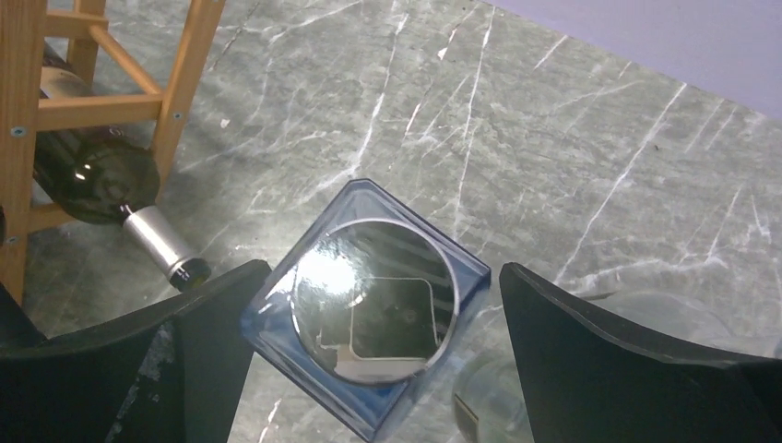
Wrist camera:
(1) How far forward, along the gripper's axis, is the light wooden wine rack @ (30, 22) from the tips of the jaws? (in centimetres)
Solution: about 13 cm
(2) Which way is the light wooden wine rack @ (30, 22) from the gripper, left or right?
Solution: left
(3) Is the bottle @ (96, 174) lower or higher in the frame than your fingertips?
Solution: higher
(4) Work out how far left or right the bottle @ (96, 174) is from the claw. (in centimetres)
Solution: left 22 cm
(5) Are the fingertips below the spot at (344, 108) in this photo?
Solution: yes
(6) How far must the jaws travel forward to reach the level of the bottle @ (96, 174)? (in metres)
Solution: about 0.13 m
